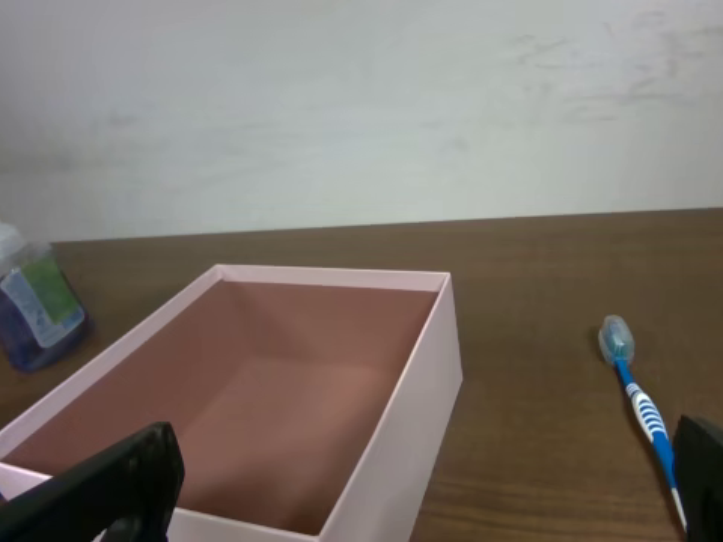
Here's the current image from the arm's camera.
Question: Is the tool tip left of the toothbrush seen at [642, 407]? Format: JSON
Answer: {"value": true}

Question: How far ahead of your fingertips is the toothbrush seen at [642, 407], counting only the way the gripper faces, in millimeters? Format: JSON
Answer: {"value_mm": 170}

